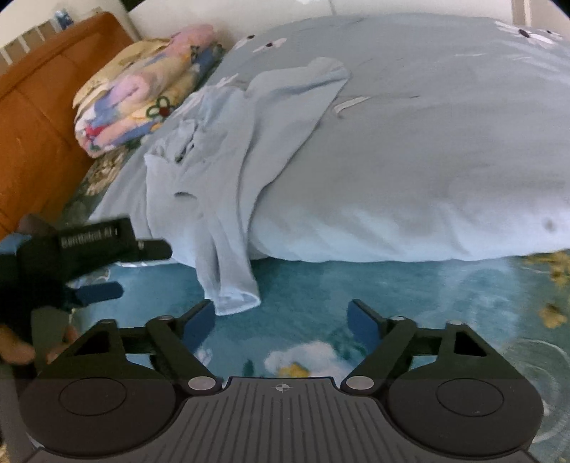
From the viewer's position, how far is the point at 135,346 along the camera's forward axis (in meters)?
0.079

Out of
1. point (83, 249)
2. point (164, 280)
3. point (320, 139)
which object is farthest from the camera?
point (164, 280)

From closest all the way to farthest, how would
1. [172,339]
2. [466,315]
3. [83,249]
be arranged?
[172,339] < [83,249] < [466,315]

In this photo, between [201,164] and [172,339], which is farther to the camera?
[201,164]

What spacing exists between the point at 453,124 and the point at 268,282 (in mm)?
282

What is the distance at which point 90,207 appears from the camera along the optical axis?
58.2cm

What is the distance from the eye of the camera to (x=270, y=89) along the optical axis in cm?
41.6

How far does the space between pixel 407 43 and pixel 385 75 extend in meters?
0.207

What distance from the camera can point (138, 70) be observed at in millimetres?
575

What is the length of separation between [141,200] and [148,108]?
0.461 meters

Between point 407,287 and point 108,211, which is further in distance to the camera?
point 108,211

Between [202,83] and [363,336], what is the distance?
3.170 feet

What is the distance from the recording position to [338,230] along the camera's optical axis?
9.02 inches

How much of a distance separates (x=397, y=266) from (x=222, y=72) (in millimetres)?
790

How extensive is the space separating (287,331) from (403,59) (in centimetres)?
49.7

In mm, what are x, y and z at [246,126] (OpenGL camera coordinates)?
(-52, 171, -362)

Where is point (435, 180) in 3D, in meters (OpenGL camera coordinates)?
(0.141, 0.058, -0.210)

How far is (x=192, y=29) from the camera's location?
2.627ft

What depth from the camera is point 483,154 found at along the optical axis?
8.06 inches

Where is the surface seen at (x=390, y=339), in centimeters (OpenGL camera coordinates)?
(3.4, -3.0, -7.5)

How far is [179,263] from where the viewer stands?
0.339 meters

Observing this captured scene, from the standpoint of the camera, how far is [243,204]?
273mm

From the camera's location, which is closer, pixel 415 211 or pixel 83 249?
pixel 83 249
